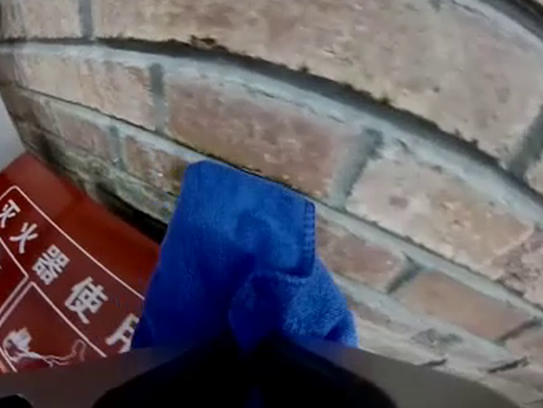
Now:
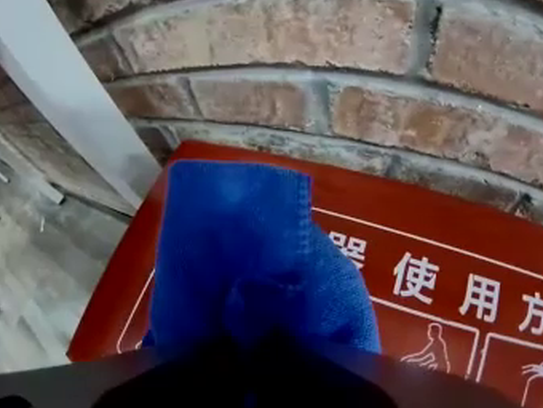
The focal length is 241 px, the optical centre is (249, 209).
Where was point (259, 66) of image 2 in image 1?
[79, 105]
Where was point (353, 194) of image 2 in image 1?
[84, 221]
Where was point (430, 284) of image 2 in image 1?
[94, 308]
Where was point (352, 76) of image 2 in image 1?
[128, 126]
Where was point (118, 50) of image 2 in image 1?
[16, 66]
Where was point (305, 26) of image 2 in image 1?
[95, 82]
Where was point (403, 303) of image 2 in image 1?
[68, 313]
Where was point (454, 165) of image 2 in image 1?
hidden
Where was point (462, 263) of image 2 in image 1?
[129, 301]
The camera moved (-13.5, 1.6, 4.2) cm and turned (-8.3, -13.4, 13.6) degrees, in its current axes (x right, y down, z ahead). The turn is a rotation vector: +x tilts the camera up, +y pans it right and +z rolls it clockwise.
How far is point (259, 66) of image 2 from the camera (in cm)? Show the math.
In image 1: (79, 105)
Lens distortion: too large to triangulate
Depth ≈ 15.9 cm
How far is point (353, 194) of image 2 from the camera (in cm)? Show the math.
In image 1: (84, 221)
Lens distortion: too large to triangulate
Depth ≈ 13.2 cm
